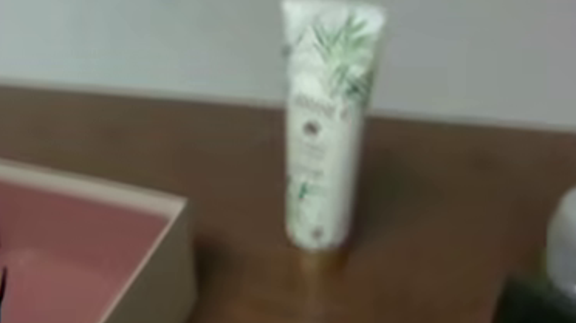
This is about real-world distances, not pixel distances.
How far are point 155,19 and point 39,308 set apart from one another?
0.38 metres

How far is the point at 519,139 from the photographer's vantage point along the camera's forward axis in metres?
0.57

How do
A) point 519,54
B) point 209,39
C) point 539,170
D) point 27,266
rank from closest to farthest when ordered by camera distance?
point 27,266 → point 539,170 → point 519,54 → point 209,39

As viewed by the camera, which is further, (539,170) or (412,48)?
(412,48)

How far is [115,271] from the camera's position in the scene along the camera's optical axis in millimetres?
377

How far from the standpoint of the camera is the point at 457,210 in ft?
1.52

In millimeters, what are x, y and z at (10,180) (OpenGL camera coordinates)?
(-205, -14, -355)

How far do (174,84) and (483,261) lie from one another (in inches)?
16.99

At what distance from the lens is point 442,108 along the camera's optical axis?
0.61 meters

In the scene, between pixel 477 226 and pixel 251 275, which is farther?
pixel 477 226

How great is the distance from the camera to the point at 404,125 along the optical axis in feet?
1.94

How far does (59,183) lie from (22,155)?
0.724ft

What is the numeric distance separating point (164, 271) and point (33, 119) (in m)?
0.39

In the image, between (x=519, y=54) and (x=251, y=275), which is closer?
(x=251, y=275)

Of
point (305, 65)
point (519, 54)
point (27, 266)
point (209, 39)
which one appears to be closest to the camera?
point (305, 65)

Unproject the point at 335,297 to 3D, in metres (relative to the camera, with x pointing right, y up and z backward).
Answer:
(0.033, -0.098, -0.377)

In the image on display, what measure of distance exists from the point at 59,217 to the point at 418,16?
418 mm

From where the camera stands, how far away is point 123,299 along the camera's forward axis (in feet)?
0.86

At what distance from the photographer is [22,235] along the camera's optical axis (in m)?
0.39

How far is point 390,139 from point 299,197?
0.23 metres

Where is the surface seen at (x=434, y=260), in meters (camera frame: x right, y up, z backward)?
(0.113, -0.077, -0.411)

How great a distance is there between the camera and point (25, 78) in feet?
2.29

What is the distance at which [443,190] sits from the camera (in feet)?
1.60
